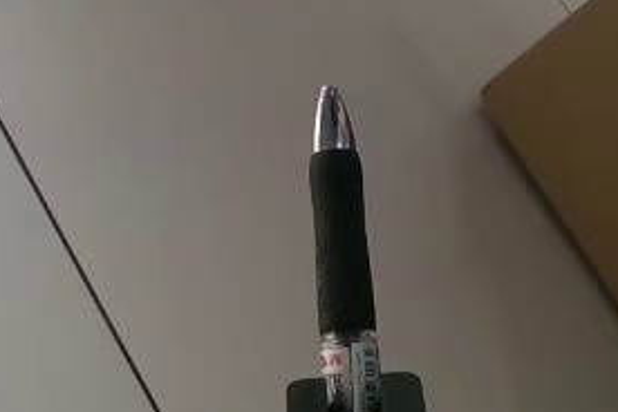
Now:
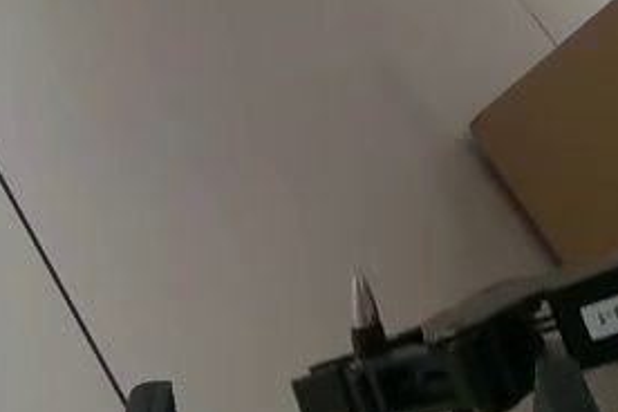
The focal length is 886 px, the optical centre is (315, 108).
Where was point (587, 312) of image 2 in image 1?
moved
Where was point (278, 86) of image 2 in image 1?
[288, 49]
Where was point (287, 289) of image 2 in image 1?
[294, 254]
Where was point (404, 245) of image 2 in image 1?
[412, 211]
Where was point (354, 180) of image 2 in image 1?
[364, 145]
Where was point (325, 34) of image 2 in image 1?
out of view
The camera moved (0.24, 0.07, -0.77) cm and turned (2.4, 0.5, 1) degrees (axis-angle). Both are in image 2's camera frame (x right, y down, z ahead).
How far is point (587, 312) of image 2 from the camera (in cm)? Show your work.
In image 1: it moved, so can't triangulate
Depth by eye ≈ 25.3 cm
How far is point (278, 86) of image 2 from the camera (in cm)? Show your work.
In image 1: (288, 49)
Lens distortion: small
Without the rotation = (288, 49) rotated by (-2.4, -0.5, -1) degrees = (280, 87)
Shift in x = 280 - 278 = 2 px, too small to triangulate
Depth by eye ≈ 88.6 cm
